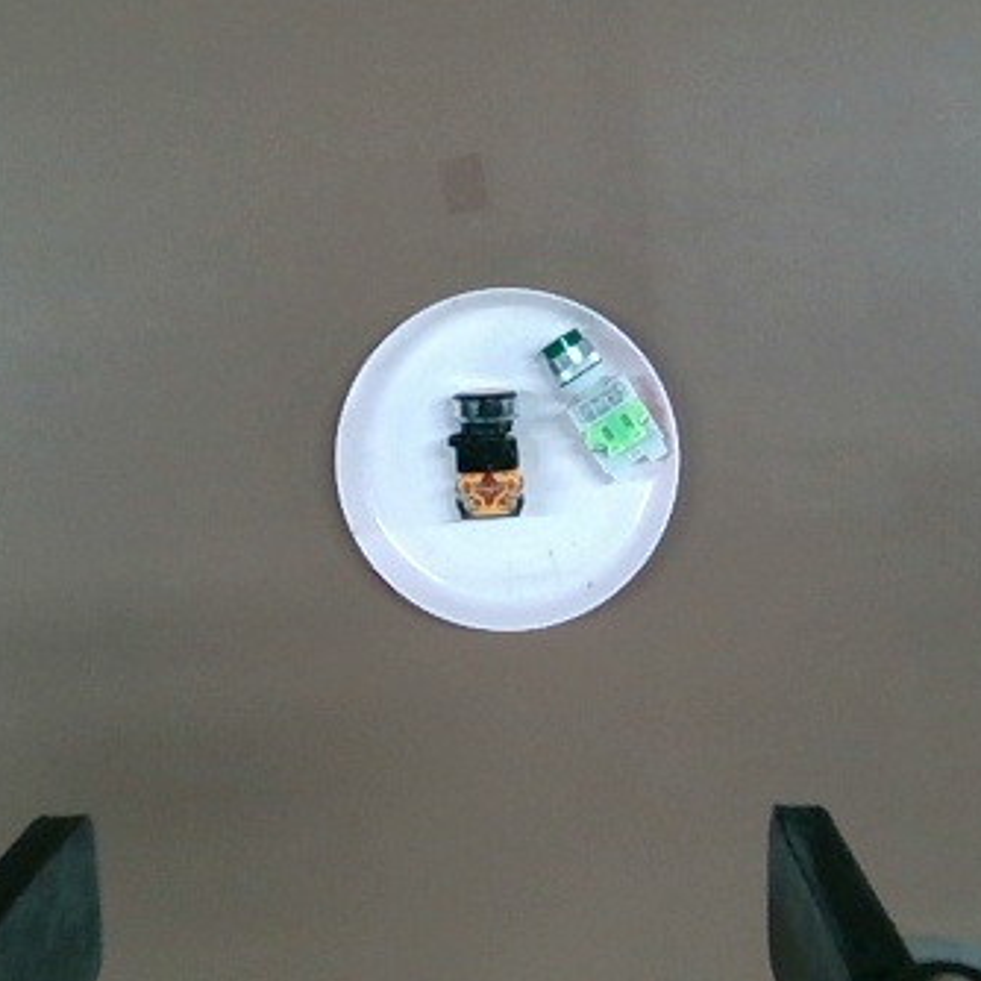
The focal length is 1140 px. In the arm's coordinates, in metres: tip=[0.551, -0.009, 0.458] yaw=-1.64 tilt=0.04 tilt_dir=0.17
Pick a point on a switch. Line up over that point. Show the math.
Switch: pixel (494, 462)
Spot straight below the gripper: (502, 484)
Error right in the image ≈ -0.003 m
Error up in the image ≈ 0.012 m
Image right, in the arm's axes = (cos(yaw), sin(yaw)) = (cos(-1.64), sin(-1.64)) = (-0.069, -0.998)
Image up, in the arm's axes = (-sin(yaw), cos(yaw)) = (0.998, -0.069)
Move = error right * image right + error up * image up = -0.003 * (-0.069, -0.998) + 0.012 * (0.998, -0.069) = (0.012, 0.002) m
New position = tip + move = (0.551, -0.009) + (0.012, 0.002) = (0.563, -0.007) m
Length of the move = sqrt(0.012^2 + 0.002^2) = 0.012 m
Lined up before the move (within 0.02 m)? 0.012 < 0.02, so yes
